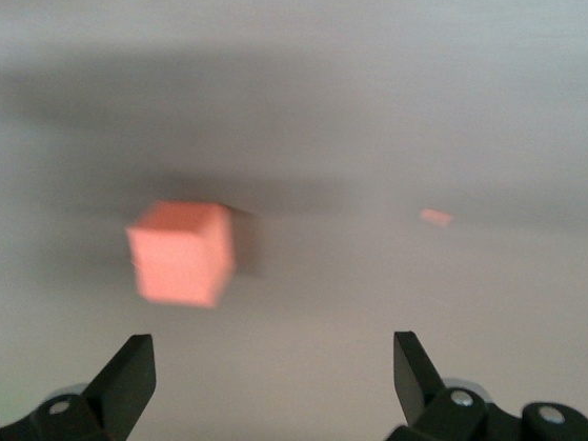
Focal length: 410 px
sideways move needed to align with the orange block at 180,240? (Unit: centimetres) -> 7.7 centimetres left
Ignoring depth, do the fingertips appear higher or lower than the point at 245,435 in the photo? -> higher
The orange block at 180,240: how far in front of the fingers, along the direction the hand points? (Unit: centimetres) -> 13.7 centimetres
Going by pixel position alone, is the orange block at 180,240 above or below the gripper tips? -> above
